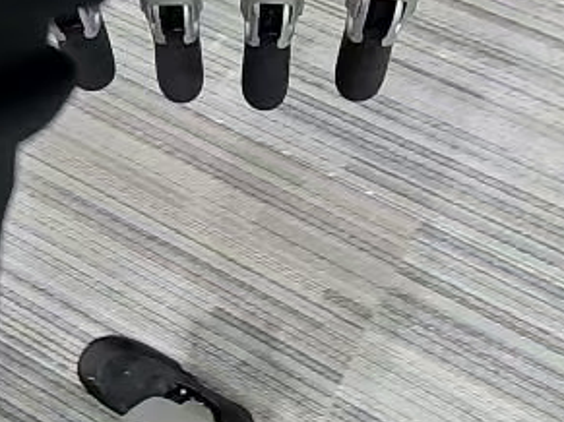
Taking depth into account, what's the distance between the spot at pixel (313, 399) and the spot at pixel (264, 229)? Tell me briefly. 17.8 cm
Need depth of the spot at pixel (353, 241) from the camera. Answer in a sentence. I'd say 63.8 cm.
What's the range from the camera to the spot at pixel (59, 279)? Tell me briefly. About 63.7 cm from the camera.
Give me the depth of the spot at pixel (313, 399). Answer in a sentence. It's about 60.2 cm away.
